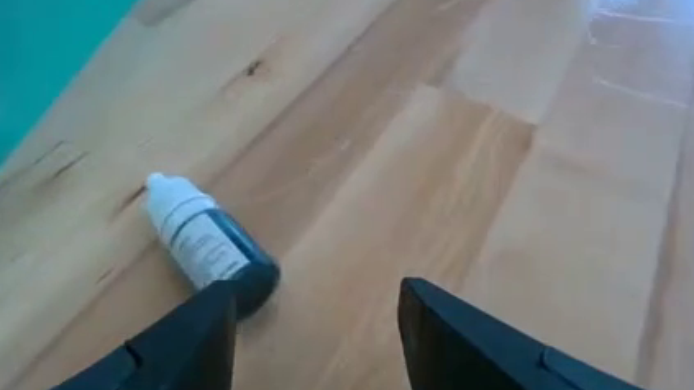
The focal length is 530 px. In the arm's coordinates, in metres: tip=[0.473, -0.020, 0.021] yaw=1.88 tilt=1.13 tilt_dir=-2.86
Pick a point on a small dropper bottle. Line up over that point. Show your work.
Small dropper bottle: pixel (215, 251)
Where the gripper would land: (309, 362)
Error right in the image ≈ -0.022 m
Error up in the image ≈ 0.019 m
Image right, in the arm's axes = (cos(yaw), sin(yaw)) = (cos(1.88), sin(1.88)) = (-0.304, 0.953)
Image up, in the arm's axes = (-sin(yaw), cos(yaw)) = (-0.953, -0.304)
Move = error right × image right + error up × image up = -0.022 × (-0.304, 0.953) + 0.019 × (-0.953, -0.304) = (-0.011, -0.027) m
New position = tip + move = (0.473, -0.020) + (-0.011, -0.027) = (0.462, -0.047) m
Length of the move = √((-0.011)² + (-0.027)²) = 0.029 m
Lined up already (within 0.02 m)? 0.029 ≥ 0.02, so no
